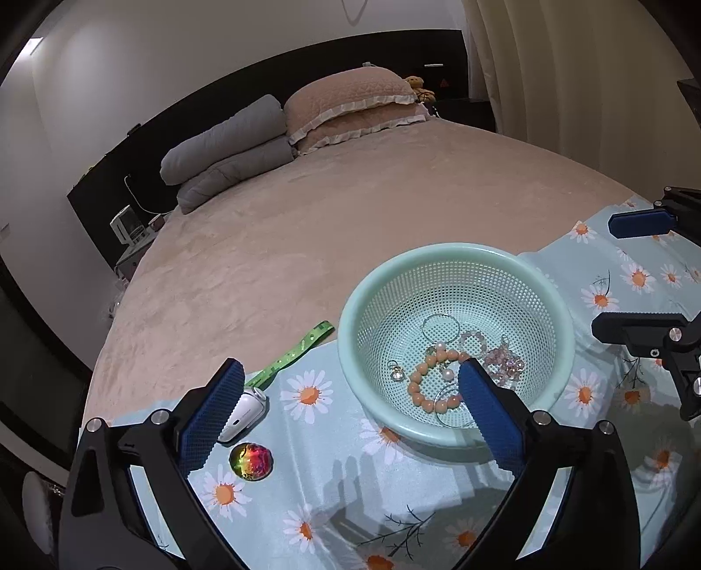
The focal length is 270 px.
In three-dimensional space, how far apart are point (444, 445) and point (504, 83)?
Approx. 169.0 cm
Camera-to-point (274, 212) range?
Approx. 68.1 cm
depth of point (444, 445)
Approx. 14.4 cm
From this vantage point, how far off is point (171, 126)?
Approx. 114.0 cm
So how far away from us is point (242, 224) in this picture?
Approx. 68.9 cm
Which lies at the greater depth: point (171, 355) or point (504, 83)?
Point (504, 83)
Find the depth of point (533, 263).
Approx. 30.2 cm
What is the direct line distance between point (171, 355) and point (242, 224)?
Approx. 41.9 cm
